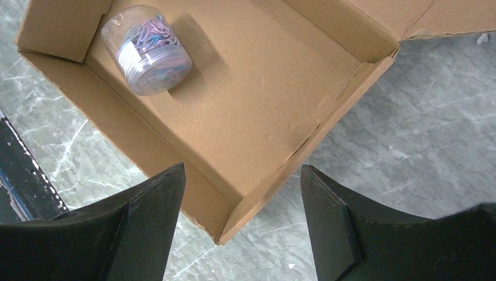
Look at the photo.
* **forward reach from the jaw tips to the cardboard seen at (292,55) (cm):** 11.9
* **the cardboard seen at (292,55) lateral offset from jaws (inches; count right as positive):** +1.6
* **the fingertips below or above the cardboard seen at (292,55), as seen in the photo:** below
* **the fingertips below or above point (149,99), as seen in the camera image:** below
